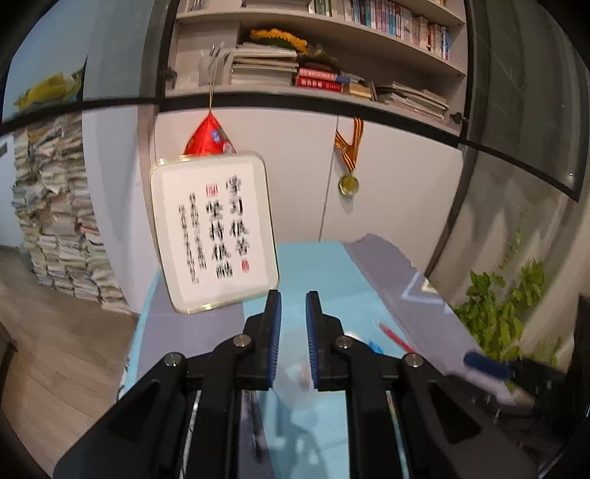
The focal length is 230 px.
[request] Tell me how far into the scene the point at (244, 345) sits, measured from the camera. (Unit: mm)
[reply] 73 millimeters.
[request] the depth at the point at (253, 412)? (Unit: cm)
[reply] 20.8 centimeters.
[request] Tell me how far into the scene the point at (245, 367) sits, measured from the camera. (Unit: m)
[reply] 0.066 meters.
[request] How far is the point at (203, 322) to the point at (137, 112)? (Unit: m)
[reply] 0.530 meters.
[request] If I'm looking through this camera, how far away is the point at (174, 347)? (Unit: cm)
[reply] 26.4 centimeters.
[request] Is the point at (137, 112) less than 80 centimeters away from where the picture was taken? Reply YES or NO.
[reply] YES.
